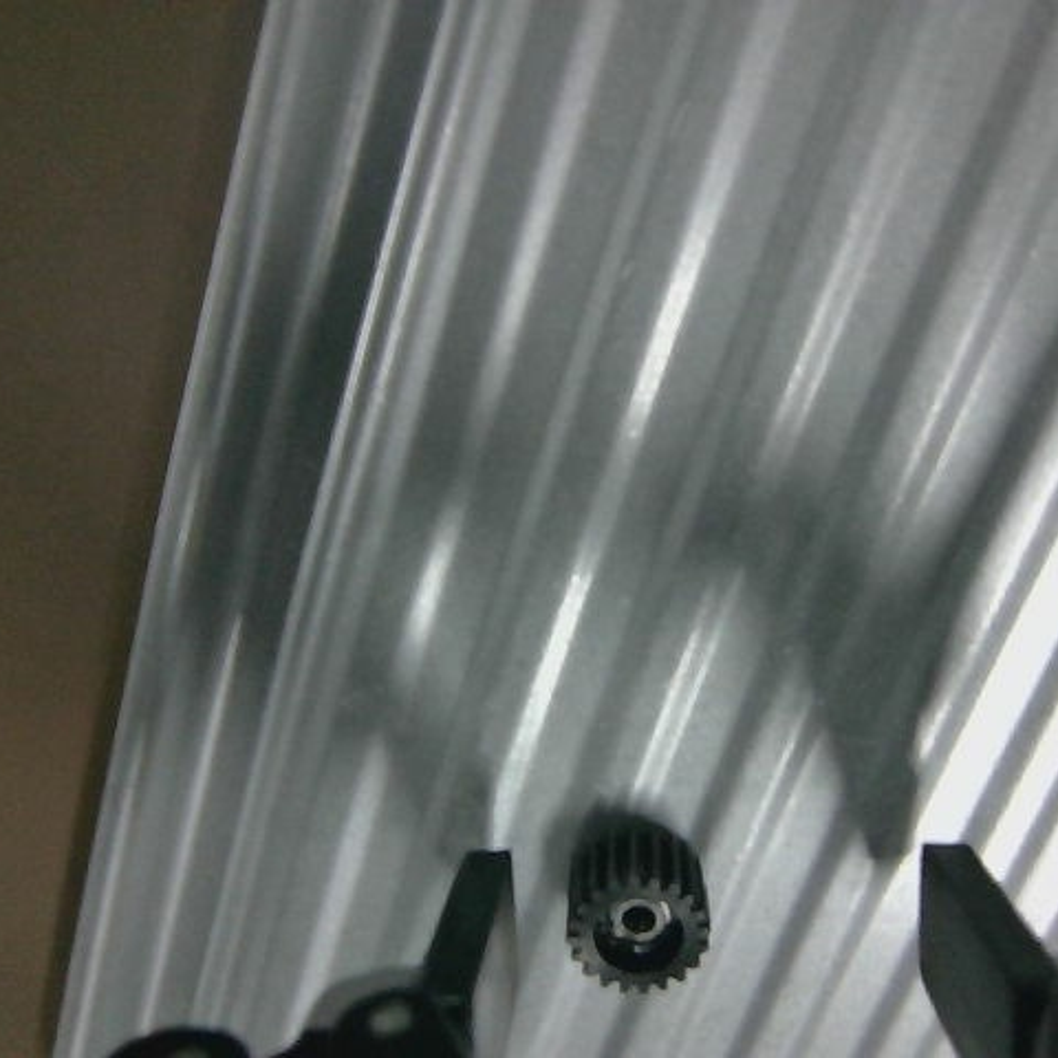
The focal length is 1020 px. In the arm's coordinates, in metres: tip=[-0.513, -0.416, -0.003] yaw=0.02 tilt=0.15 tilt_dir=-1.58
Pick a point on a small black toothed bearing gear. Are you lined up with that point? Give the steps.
Small black toothed bearing gear: at (638, 924)
Where the gripper would land: (716, 905)
Offset right in the image: about -0.013 m
Offset up in the image: about 0.001 m
Image right, in the arm's axes = (cos(yaw), sin(yaw)) = (cos(0.02), sin(0.02)) = (1.000, 0.020)
Image up, in the arm's axes = (-sin(yaw), cos(yaw)) = (-0.020, 1.000)
Move = offset right * image right + offset up * image up = -0.013 * (1.000, 0.020) + 0.001 * (-0.020, 1.000) = (-0.013, 0.001) m
Goal = tip + move = (-0.513, -0.416) + (-0.013, 0.001) = (-0.526, -0.415) m
Distance to move = sqrt((-0.013)^2 + 0.001^2) = 0.013 m
Lined up (within 0.02 m)? 0.013 < 0.02, so yes
